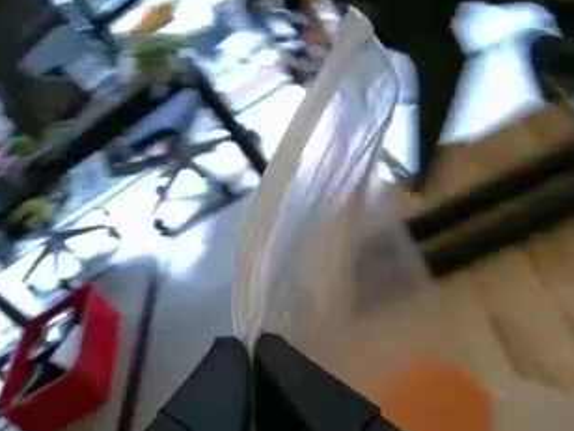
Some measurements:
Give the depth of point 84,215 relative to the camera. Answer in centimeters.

About 328.0 cm.

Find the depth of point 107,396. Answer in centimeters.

About 212.6 cm.

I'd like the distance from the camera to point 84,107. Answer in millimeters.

About 1977 mm.

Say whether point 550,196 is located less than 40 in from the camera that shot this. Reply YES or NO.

YES.

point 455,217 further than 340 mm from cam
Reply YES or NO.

YES.

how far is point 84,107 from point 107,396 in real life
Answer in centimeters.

About 104.9 cm.

